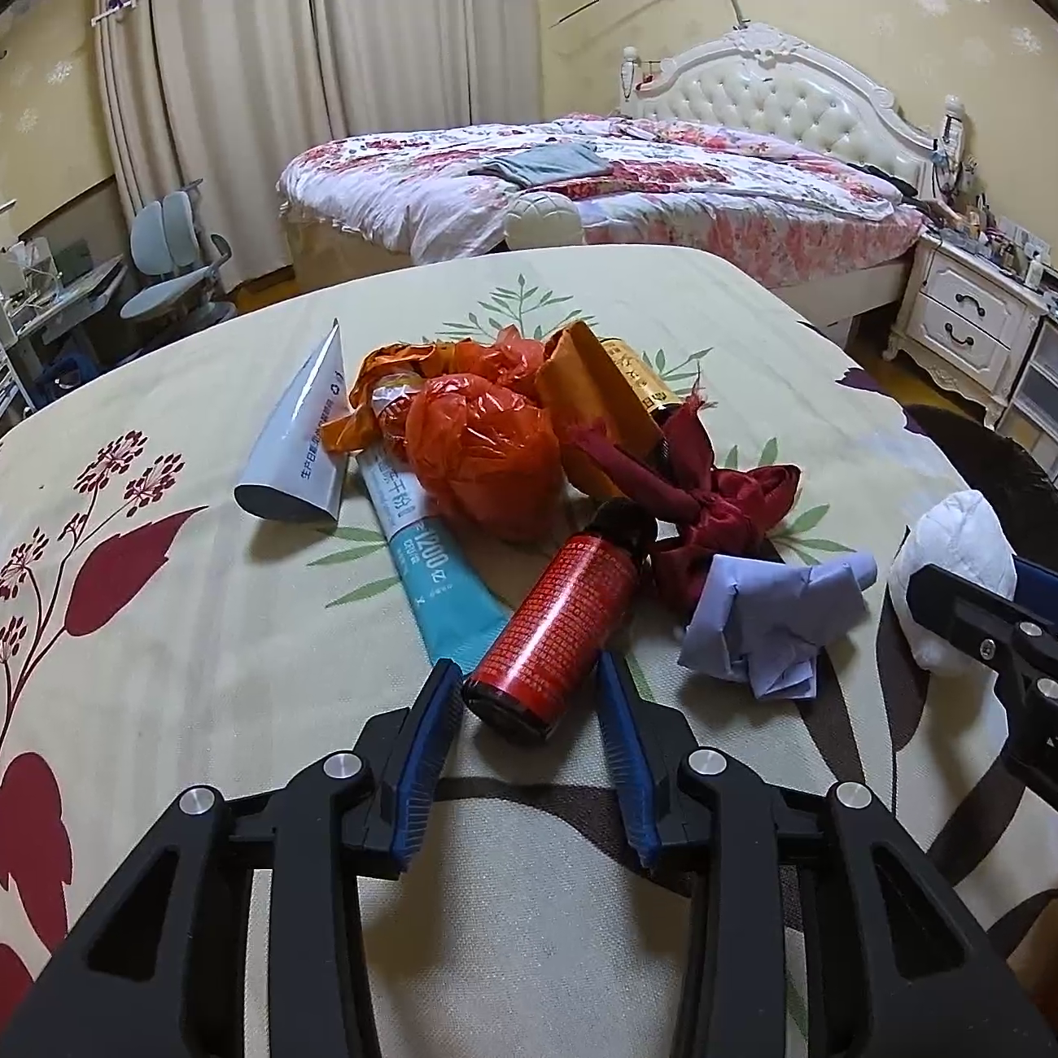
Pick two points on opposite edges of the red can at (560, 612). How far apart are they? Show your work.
Real span ~ 2.3 cm
Opposite edges: (529, 591), (606, 644)
Span in the image = sqrt((606 - 529)**2 + (644 - 591)**2) = 93 px
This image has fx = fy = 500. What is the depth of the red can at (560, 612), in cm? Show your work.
Distance from the camera = focal length * real span / span in the image = 500 * 2.3 / 93 = 12.4 cm
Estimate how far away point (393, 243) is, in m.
0.61
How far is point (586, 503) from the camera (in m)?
0.16
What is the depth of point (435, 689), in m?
0.10
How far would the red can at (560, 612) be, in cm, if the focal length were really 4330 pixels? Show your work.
Distance from the camera = focal length * real span / span in the image = 4330 * 2.3 / 93 = 107.1 cm
